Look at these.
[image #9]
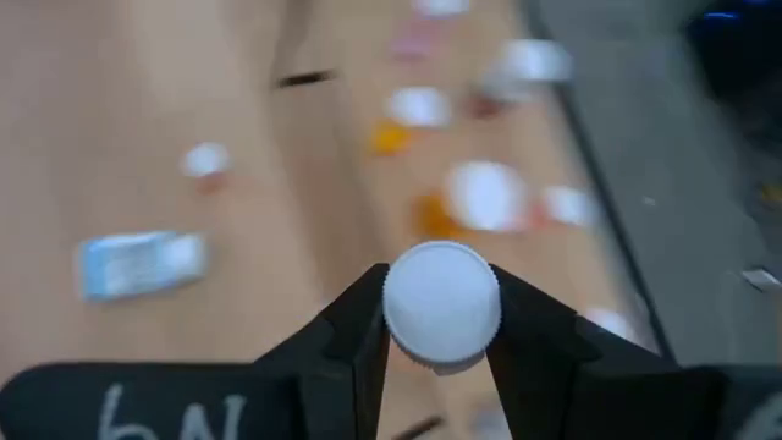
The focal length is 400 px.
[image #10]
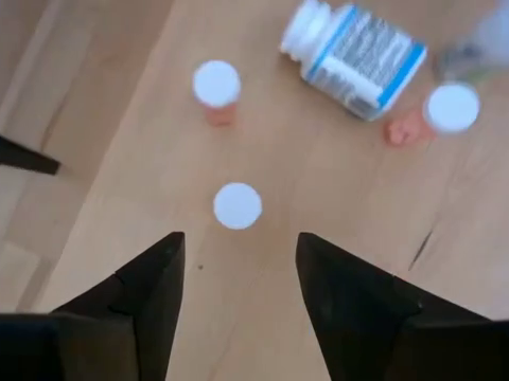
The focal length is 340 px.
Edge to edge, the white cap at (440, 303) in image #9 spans 25 mm.
